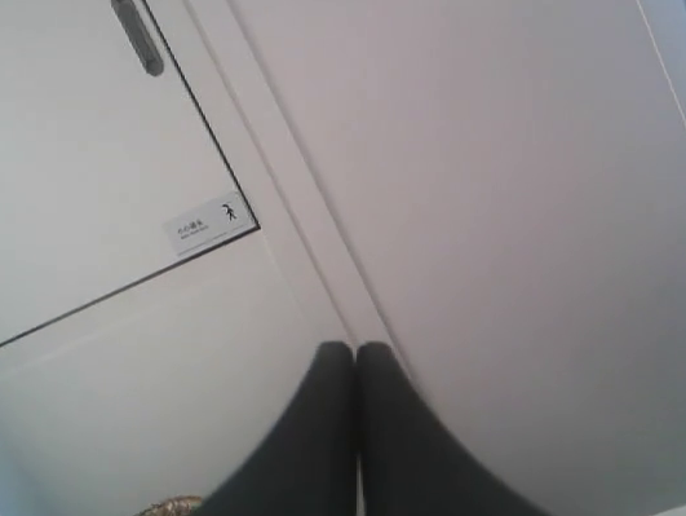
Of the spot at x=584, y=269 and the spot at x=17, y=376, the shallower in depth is the spot at x=584, y=269.
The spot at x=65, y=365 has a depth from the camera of 1.12 metres.
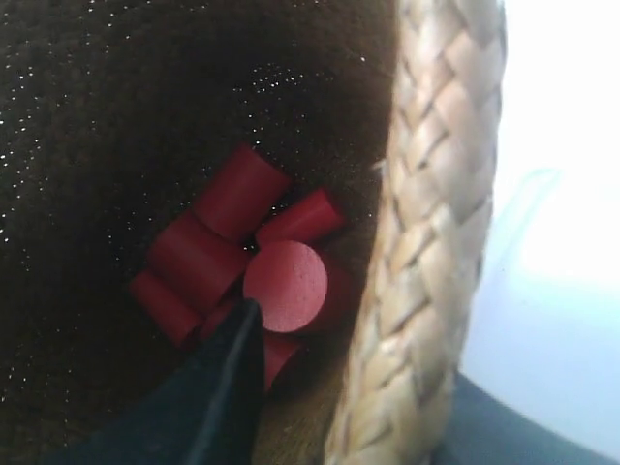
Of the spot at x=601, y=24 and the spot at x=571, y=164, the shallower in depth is the spot at x=571, y=164.
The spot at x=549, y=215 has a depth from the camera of 0.35 metres.
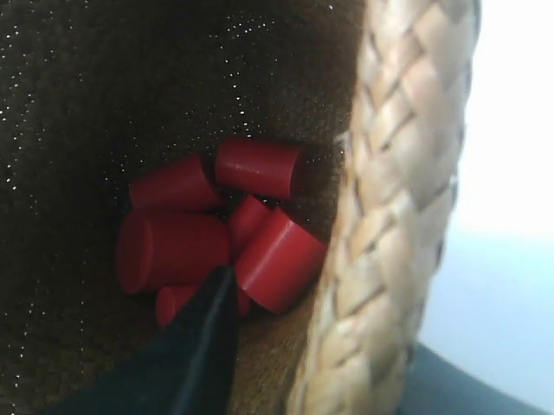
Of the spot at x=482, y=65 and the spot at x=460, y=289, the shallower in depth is the spot at x=460, y=289.
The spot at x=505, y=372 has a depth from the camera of 0.28 metres.
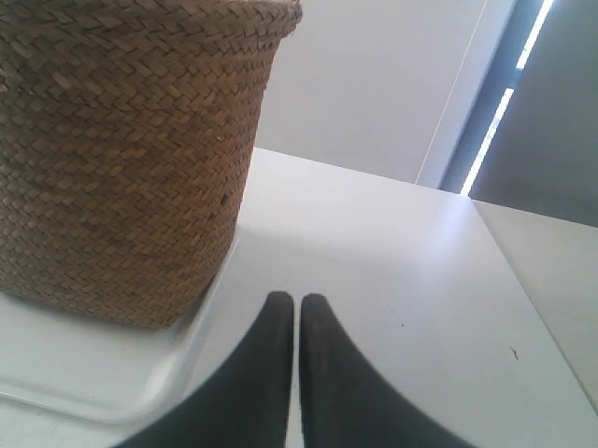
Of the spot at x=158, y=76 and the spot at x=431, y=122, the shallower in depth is the spot at x=158, y=76.
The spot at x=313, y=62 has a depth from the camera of 1.06 metres.
